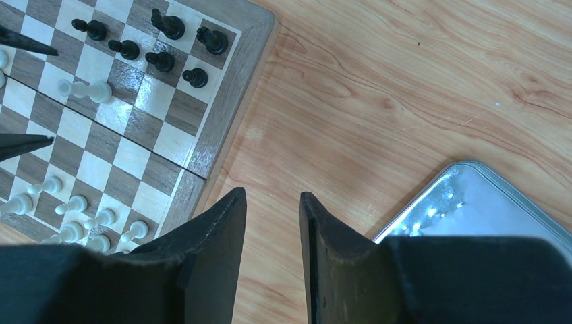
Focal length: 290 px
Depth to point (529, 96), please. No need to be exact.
22 cm
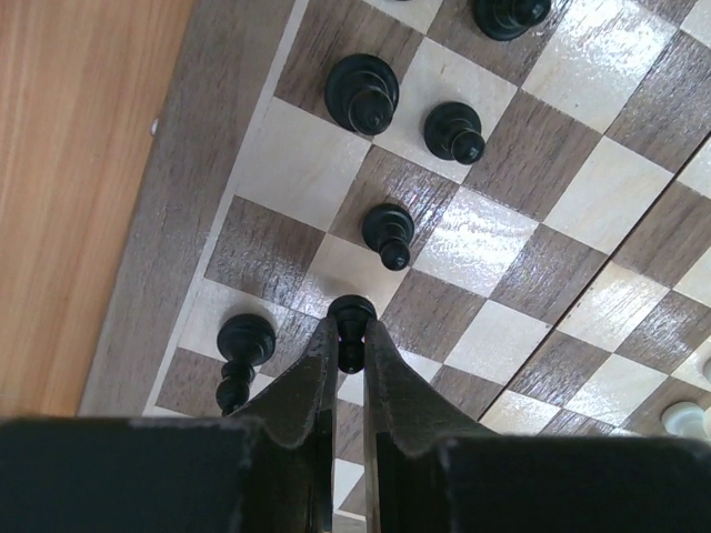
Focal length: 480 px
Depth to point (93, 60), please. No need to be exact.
14 cm
